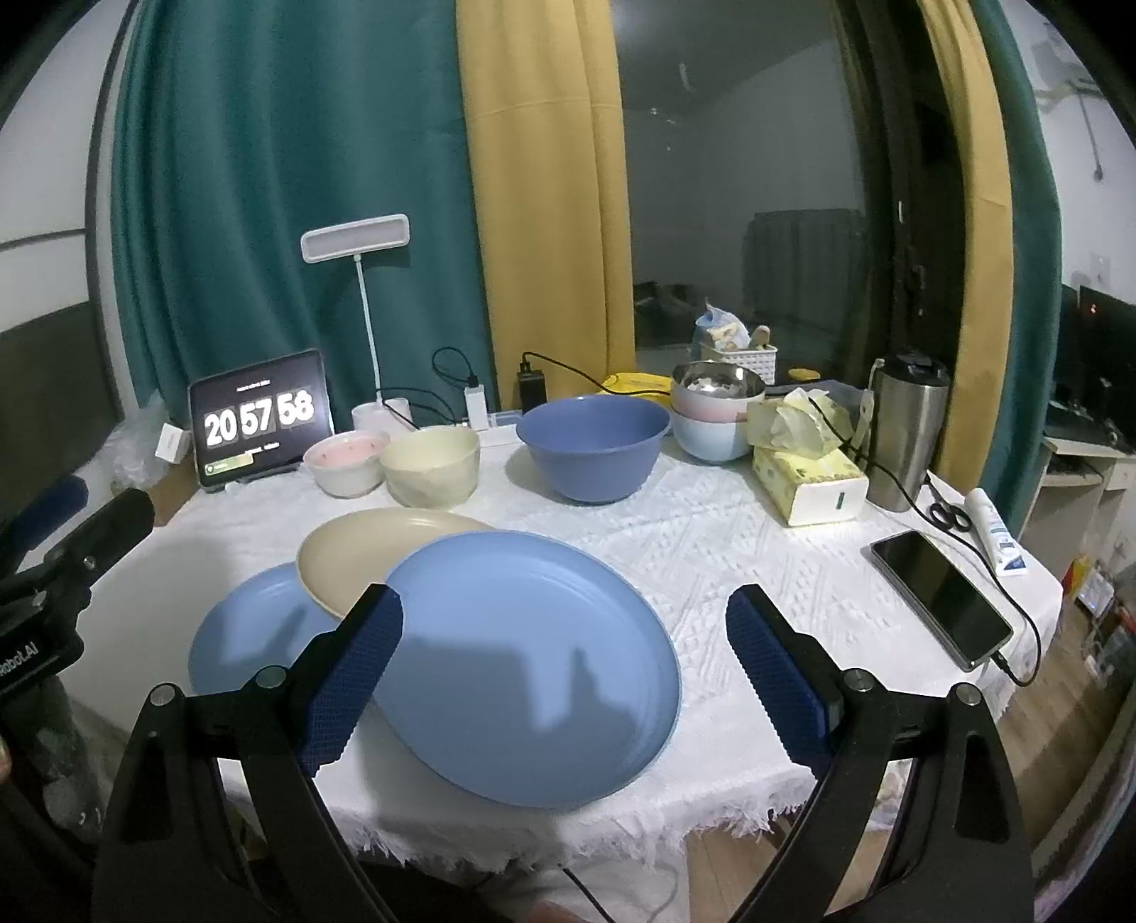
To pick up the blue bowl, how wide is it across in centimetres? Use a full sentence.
The real width of the blue bowl is roughly 12.8 cm.
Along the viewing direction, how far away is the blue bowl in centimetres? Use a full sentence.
The z-distance from the camera to the blue bowl is 41.1 cm.
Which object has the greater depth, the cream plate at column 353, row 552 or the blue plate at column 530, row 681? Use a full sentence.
Looking at the cream plate at column 353, row 552 and the blue plate at column 530, row 681, the one further back is the cream plate.
